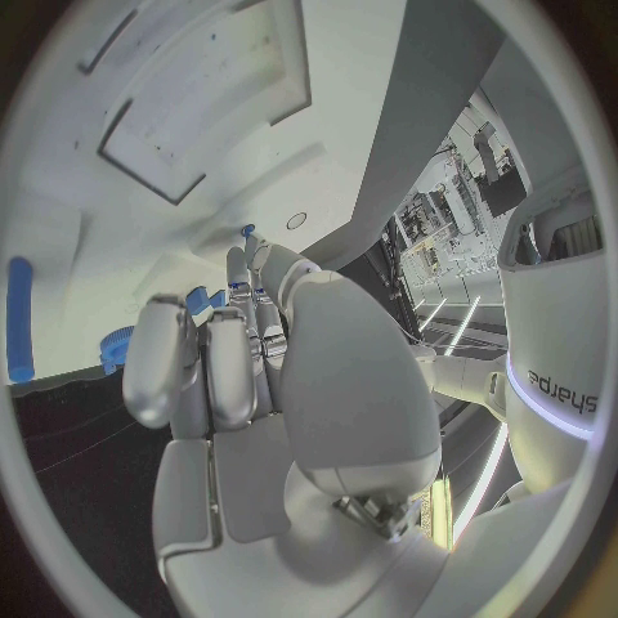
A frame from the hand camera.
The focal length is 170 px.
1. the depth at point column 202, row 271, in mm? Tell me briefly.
In this image, the depth of point column 202, row 271 is roughly 144 millimeters.
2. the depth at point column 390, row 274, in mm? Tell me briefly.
In this image, the depth of point column 390, row 274 is roughly 671 millimeters.
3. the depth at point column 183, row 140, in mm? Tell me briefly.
In this image, the depth of point column 183, row 140 is roughly 40 millimeters.
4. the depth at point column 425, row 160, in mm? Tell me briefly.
In this image, the depth of point column 425, row 160 is roughly 181 millimeters.
